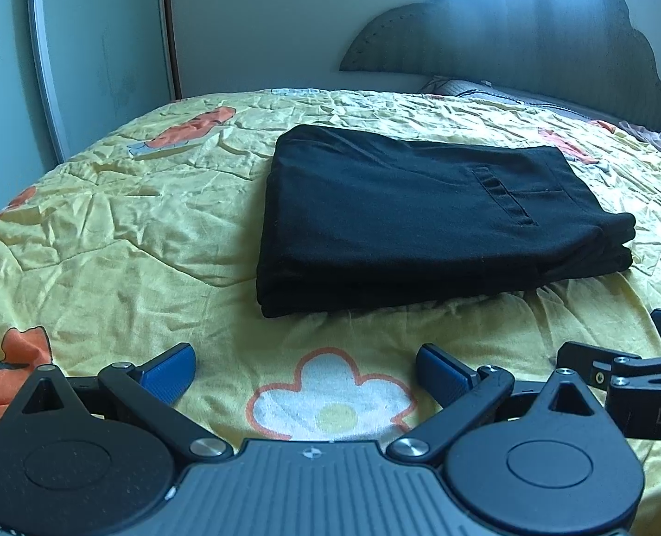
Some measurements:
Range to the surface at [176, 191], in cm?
28.0 cm.

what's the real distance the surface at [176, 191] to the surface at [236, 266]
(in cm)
13.3 cm.

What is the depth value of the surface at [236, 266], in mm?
199 mm.

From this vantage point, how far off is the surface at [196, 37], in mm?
1167 mm.

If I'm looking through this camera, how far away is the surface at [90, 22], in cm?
65.5 cm.

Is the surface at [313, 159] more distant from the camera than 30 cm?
No.

